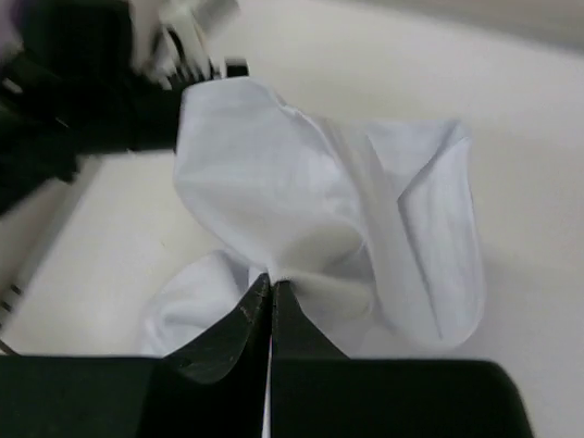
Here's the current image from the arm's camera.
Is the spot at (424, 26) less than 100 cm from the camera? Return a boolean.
True
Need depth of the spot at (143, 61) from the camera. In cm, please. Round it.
76 cm.
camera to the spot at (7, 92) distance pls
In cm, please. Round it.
29 cm.
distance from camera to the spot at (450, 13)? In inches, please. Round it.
24 in.
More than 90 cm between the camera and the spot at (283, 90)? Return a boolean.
False
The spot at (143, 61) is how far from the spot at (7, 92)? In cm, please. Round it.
51 cm.
